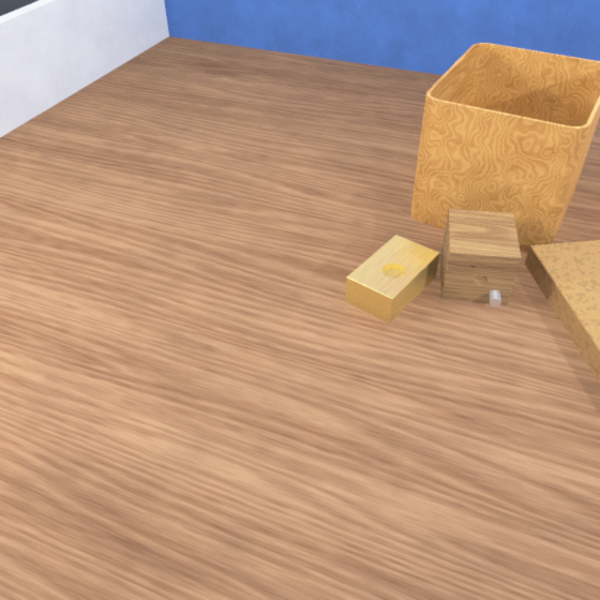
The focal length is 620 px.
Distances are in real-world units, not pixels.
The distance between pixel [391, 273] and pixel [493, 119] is 17 centimetres.
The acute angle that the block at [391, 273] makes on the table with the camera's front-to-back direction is 39 deg.
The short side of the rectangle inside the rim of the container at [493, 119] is 15 centimetres.
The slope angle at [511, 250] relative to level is 0 deg.
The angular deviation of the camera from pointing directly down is 49 deg.
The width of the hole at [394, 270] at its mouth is 2 centimetres.
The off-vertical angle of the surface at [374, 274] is 90 deg.
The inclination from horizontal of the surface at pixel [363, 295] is 90 deg.
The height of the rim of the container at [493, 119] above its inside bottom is 14 centimetres.
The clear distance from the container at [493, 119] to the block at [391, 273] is 8 centimetres.
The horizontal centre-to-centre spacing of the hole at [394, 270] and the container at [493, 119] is 22 centimetres.
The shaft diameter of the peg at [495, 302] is 1 centimetre.
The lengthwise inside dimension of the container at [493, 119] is 17 centimetres.
